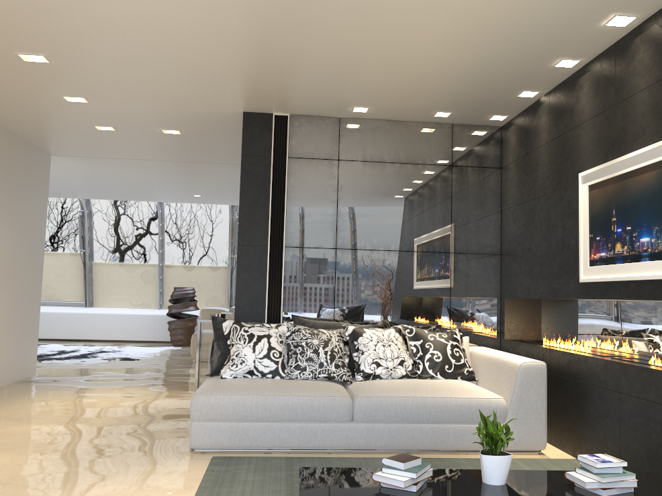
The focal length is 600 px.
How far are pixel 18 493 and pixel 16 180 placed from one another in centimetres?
468

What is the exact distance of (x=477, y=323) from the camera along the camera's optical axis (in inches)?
231

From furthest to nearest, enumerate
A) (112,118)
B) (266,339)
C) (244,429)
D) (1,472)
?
(112,118) > (266,339) > (244,429) > (1,472)

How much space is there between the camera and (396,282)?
582 centimetres

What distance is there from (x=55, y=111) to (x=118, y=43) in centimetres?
209

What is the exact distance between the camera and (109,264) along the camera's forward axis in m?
13.2

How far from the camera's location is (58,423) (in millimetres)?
5002

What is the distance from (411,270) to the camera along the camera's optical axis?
5.84 meters

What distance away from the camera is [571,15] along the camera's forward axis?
12.0 ft

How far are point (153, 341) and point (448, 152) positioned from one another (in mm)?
9619

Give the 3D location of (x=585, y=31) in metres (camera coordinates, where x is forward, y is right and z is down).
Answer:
(3.87, 1.66, -1.42)

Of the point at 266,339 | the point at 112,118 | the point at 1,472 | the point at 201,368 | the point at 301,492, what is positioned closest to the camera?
the point at 301,492

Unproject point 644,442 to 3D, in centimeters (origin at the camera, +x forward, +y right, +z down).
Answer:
(355, 188, 116)

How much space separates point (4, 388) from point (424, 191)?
5111mm

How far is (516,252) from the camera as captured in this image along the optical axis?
5.56 metres

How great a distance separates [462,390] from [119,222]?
10358 millimetres

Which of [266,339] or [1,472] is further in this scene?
[266,339]

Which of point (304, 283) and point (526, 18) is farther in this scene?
point (304, 283)

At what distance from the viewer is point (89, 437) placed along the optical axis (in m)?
4.58

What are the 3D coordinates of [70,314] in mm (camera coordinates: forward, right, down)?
(12791, -5589, 1424)

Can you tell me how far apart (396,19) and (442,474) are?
9.01 feet

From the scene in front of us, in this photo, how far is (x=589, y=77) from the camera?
14.2 feet

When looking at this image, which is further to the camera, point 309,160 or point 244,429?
point 309,160
